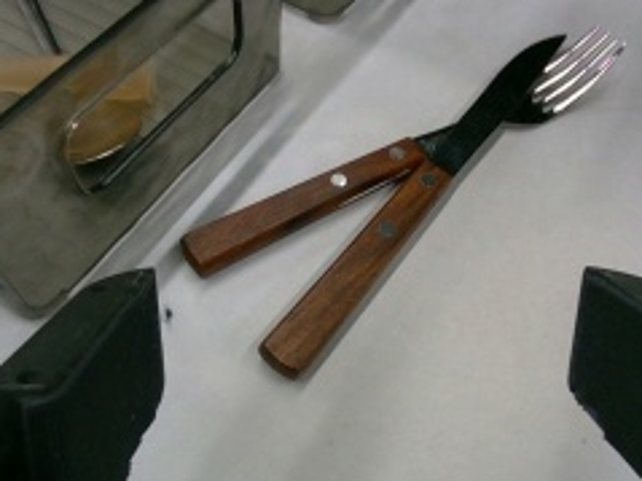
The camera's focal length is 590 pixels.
> If you measured from the camera, how much farther would pixel (554,98) be than pixel (55,364)? (Unit: cm) Number only.
18.5
> If you measured from the camera, how much farther would pixel (390,100) be than pixel (151,261)? (Unit: cm) Number only.
4.9
> If you measured from the camera, how much farther would pixel (449,248) be than pixel (68,318)? (Unit: cm) Number only.
13.5
> From this vantage point, how far off is pixel (527,399)? (Unit: cm) Number only.
18.6
> Can you measure pixel (449,248) to pixel (68,318)? (Unit: cm) Number only.
15.9
